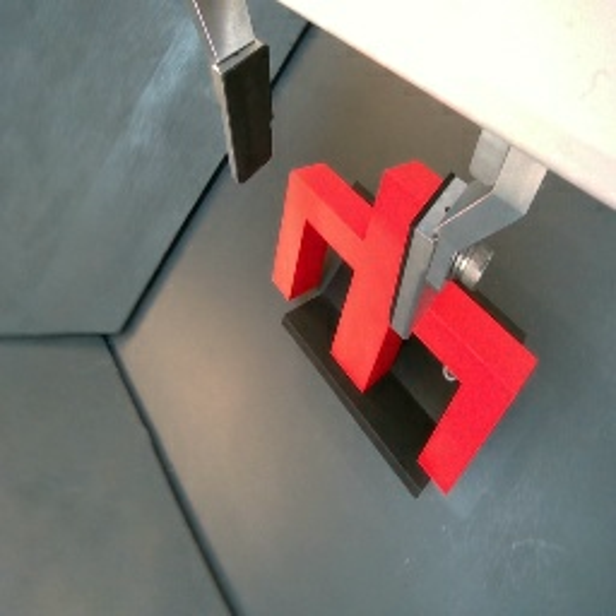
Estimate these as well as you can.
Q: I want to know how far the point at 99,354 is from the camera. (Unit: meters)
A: 0.36
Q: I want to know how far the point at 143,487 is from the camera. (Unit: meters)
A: 0.30
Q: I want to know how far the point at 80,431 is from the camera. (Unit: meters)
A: 0.32
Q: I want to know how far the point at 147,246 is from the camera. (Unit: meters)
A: 0.35
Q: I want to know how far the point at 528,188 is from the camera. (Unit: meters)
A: 0.08
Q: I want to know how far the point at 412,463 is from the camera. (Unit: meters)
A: 0.21
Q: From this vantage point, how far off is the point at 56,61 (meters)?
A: 0.31
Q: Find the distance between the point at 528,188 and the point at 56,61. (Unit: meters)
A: 0.37
